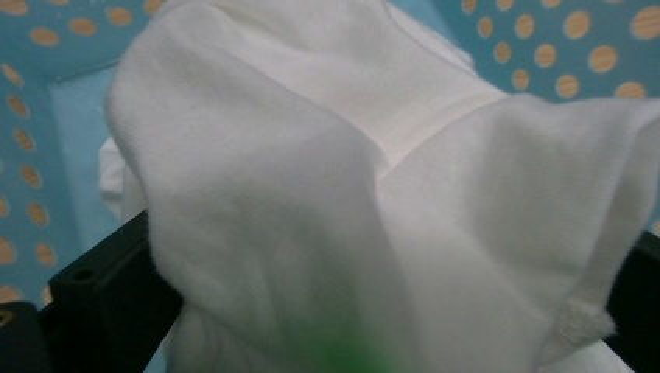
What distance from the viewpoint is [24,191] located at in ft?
0.378

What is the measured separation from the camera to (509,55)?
0.477ft

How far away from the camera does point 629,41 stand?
0.104 metres

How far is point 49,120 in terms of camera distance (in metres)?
0.143

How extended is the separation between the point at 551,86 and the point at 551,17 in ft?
0.082

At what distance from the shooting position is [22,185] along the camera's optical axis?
0.116 metres

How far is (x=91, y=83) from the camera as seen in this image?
6.15 inches

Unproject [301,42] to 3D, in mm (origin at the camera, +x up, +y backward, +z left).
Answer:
(30, -71, 6)

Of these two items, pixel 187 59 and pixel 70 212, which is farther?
pixel 70 212

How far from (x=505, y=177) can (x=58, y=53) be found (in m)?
0.180

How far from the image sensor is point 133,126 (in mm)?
60

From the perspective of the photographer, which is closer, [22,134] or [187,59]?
[187,59]

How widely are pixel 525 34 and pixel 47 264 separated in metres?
0.196

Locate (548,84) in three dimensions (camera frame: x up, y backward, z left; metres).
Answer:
(0.041, -0.133, -0.087)

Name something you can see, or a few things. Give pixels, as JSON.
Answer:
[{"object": "white cloth", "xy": [326, 171]}]

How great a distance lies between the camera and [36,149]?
12.9 cm

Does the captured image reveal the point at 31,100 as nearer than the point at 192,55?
No

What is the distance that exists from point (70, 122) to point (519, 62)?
198 mm
